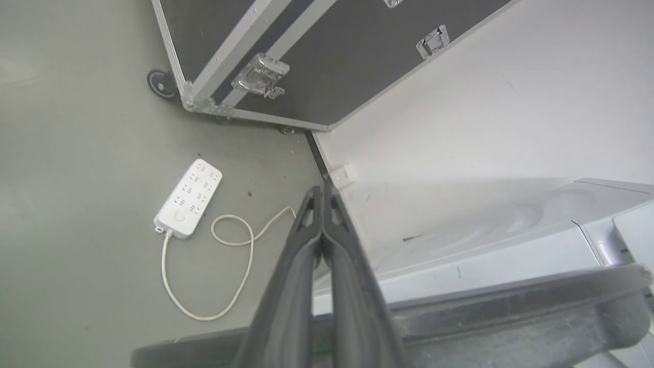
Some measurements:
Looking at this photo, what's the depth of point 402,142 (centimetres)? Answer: It's roughly 107.3 centimetres from the lens.
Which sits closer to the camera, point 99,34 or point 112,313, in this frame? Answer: It's point 112,313.
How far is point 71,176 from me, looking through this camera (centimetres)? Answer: Point 71,176 sits about 53.3 centimetres away.
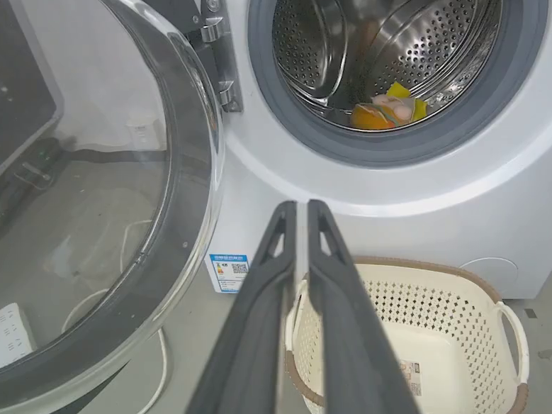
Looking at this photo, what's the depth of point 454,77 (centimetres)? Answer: It's roughly 62.0 centimetres from the lens.
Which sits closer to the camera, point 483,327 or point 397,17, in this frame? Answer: It's point 483,327.
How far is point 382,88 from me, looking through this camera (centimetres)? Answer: Point 382,88 sits about 78.1 centimetres away.
